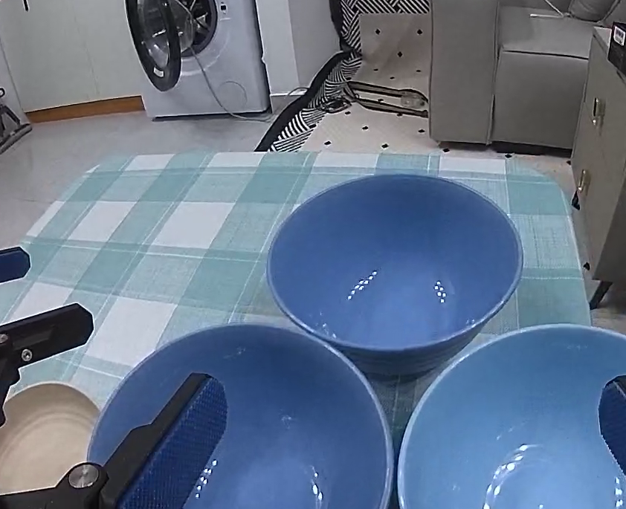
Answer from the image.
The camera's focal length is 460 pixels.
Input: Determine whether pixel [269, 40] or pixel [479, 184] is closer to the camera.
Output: pixel [479, 184]
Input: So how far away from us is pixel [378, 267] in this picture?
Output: 14.4 in
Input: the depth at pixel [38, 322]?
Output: 6.7 in
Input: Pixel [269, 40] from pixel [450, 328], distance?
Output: 59.5 in
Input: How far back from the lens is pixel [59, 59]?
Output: 78.6 in
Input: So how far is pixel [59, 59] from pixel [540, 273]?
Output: 98.7 in
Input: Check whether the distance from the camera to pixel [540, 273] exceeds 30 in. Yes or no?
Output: no
